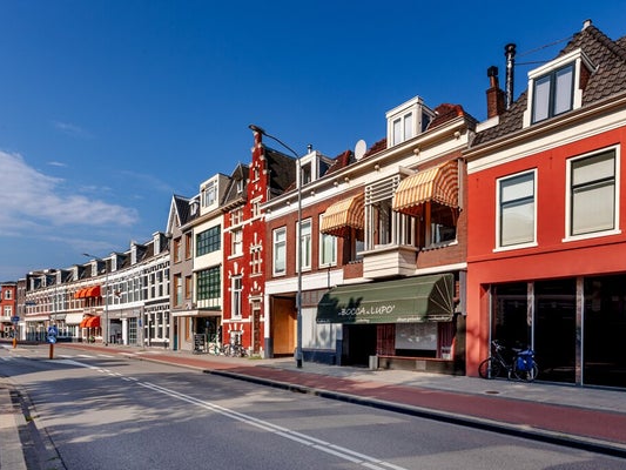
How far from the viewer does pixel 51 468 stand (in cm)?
701

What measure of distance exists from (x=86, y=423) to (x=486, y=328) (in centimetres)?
1221

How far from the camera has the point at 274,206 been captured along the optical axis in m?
28.7

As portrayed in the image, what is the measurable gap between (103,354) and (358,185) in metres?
24.4

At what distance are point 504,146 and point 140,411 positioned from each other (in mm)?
13380

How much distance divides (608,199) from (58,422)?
14675 millimetres

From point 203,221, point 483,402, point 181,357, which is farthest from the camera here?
point 203,221

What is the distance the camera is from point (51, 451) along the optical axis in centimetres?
803

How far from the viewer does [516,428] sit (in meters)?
9.11

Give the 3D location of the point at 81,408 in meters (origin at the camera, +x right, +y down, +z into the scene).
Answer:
(-5.60, 4.19, 12.01)

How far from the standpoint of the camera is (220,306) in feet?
112

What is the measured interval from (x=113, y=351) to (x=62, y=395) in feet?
86.0

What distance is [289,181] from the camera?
31.0m

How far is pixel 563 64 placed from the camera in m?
15.4

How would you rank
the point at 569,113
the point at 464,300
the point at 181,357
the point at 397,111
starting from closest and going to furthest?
the point at 569,113
the point at 464,300
the point at 397,111
the point at 181,357

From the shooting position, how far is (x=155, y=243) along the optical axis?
156 ft

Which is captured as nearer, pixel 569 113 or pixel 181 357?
pixel 569 113

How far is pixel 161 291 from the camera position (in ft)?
146

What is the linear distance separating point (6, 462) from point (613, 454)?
9015mm

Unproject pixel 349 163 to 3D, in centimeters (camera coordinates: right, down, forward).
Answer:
(184, -360, 2511)

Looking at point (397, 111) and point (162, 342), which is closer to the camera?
point (397, 111)

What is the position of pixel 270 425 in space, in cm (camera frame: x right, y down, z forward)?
(-82, 372, 967)
